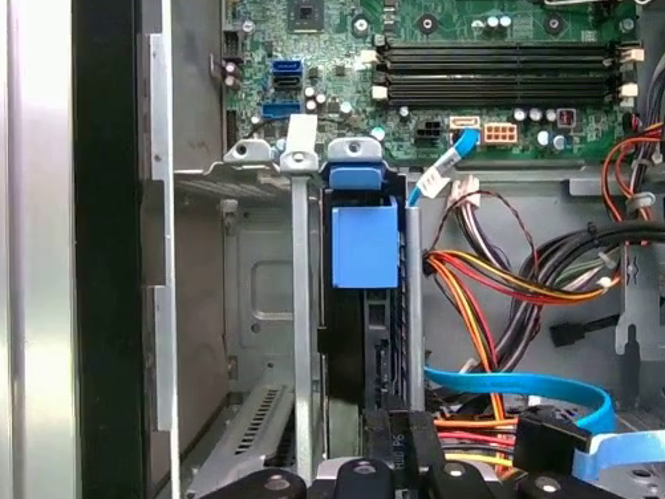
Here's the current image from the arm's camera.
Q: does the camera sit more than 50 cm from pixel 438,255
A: no
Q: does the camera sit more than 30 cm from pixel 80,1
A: no
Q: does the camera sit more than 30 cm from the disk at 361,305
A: no
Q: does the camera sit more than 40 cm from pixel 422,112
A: no
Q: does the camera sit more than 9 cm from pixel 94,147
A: yes
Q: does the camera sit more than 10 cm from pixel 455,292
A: yes
